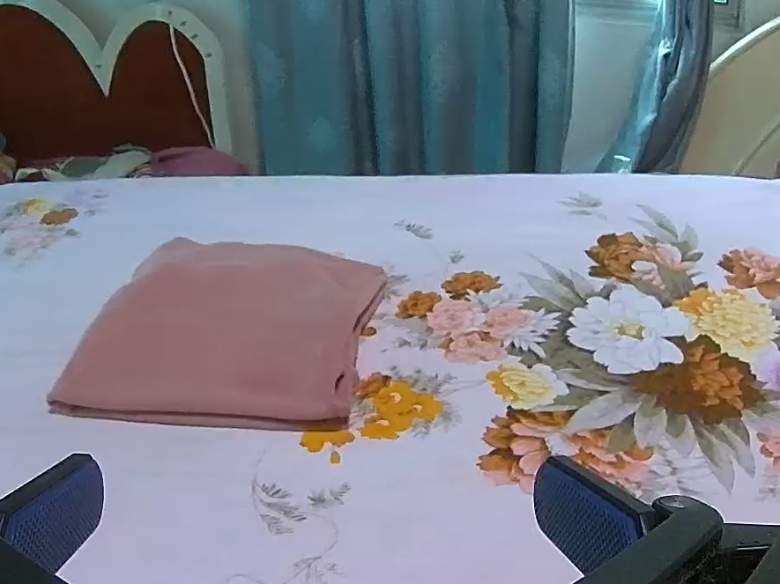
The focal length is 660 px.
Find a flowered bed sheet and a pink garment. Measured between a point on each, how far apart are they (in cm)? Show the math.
Flowered bed sheet: at (749, 347), depth: about 52.0 cm
Pink garment: at (234, 335), depth: about 55.7 cm
Gap across the image: about 47.7 cm
Depth gap = 55.7 - 52.0 = 3.7 cm
Total distance = sqrt(gap across the image^2 + depth gap^2) = sqrt(47.7^2 + 3.7^2) = 47.8 cm
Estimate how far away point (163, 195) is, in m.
0.956
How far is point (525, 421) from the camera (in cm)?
47.4
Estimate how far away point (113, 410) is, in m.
0.508
